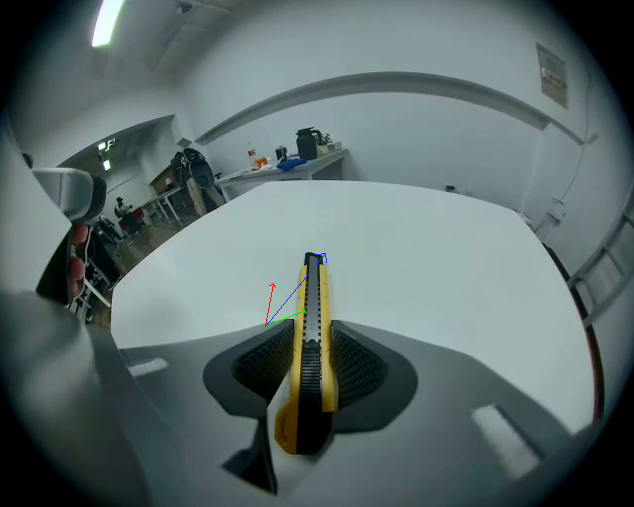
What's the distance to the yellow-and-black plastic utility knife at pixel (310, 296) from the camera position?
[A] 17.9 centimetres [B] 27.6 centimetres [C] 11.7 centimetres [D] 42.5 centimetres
[C] 11.7 centimetres
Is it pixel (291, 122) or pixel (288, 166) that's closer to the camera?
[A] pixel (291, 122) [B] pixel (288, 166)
[B] pixel (288, 166)
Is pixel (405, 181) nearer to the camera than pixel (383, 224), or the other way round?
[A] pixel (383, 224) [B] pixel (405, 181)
[A] pixel (383, 224)
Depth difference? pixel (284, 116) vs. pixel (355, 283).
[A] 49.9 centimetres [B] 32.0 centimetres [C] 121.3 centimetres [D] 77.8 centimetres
[C] 121.3 centimetres
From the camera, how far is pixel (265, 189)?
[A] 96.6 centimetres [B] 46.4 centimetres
[B] 46.4 centimetres
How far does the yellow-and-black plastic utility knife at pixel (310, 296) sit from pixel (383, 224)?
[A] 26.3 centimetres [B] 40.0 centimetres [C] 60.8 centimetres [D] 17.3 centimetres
[D] 17.3 centimetres
